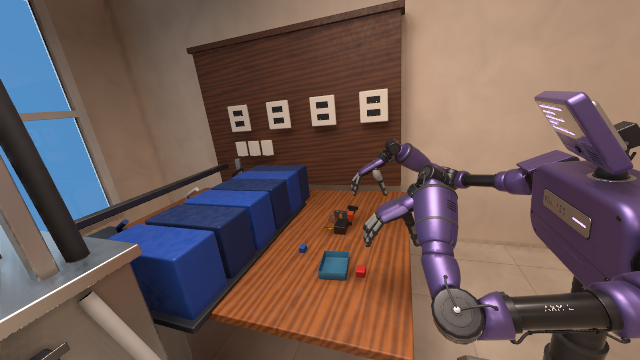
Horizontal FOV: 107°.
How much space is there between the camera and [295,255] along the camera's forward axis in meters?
1.498

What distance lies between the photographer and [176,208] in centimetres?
152.7

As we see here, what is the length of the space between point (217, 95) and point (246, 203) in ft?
6.690

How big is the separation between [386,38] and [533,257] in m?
2.628

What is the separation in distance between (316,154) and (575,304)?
240.1cm

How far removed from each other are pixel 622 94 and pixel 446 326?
9.366 ft

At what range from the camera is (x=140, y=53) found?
3.406m

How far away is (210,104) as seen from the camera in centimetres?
301.9

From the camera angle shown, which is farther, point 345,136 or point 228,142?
point 228,142

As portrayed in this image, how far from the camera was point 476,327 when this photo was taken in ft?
1.833

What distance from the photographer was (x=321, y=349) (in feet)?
5.789

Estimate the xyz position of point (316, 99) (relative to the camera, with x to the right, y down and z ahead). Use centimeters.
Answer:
(-3.6, -82.8, 247.5)

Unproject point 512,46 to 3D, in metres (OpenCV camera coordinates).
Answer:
(1.708, -1.184, 2.134)

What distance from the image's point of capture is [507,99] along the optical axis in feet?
7.435

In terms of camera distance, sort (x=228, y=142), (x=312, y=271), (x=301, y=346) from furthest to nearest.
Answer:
(x=228, y=142) > (x=301, y=346) > (x=312, y=271)

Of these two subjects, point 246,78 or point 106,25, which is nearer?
point 246,78

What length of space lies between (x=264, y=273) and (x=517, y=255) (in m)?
2.654

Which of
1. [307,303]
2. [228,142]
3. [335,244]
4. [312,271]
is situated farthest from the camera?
[228,142]

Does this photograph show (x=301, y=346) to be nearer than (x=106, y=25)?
Yes

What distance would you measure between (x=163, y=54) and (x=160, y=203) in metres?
2.307

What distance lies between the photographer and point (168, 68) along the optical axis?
3340mm

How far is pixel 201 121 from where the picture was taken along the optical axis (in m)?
3.452

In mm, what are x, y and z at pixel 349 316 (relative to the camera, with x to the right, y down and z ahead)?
(127, 588, 1037)
